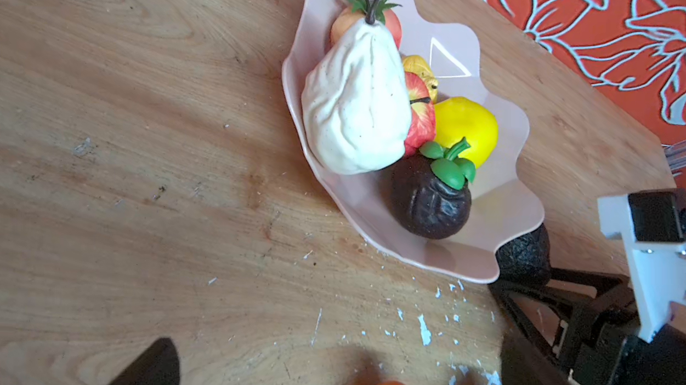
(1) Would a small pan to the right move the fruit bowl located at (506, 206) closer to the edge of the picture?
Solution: no
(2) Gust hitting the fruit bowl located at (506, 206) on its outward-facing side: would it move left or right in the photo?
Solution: left
